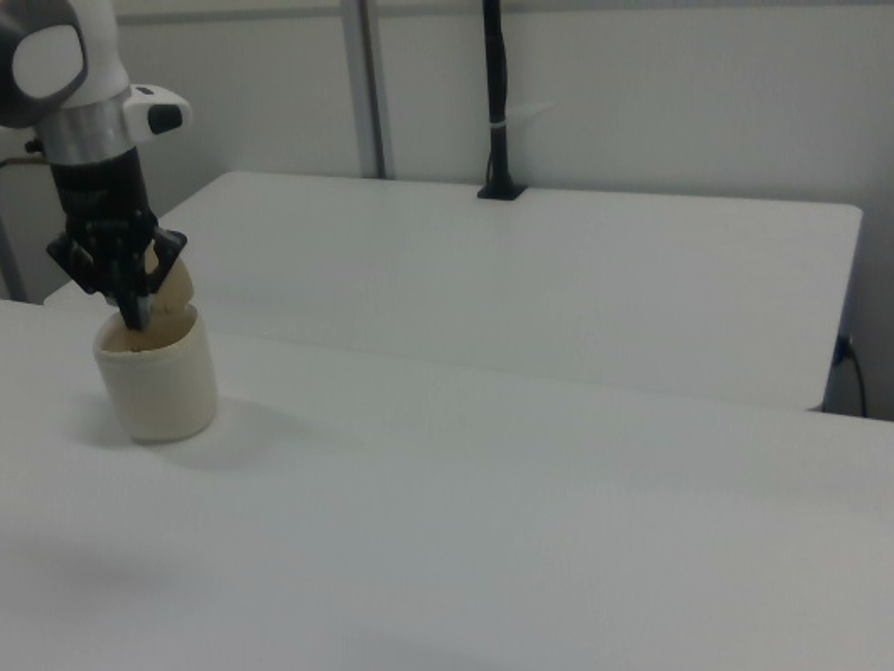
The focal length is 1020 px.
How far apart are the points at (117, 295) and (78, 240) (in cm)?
6.2
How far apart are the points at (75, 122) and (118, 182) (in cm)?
6.6
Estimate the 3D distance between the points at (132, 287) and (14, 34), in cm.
27.7
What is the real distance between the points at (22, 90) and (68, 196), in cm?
15.2
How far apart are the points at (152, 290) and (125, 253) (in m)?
0.04
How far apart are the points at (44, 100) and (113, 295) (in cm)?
24.1
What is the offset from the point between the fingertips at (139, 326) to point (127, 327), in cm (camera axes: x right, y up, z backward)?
-0.9, -0.2, 1.0
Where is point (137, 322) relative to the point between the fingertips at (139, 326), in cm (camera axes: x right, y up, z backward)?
0.2, 0.2, 1.6
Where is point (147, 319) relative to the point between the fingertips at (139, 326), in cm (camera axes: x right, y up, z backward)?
1.1, 0.5, 1.5
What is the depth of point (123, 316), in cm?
97.2
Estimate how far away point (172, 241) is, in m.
0.92
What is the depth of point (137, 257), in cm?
93.0
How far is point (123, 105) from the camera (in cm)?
84.5
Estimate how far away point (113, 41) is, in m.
0.83
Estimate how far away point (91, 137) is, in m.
0.84
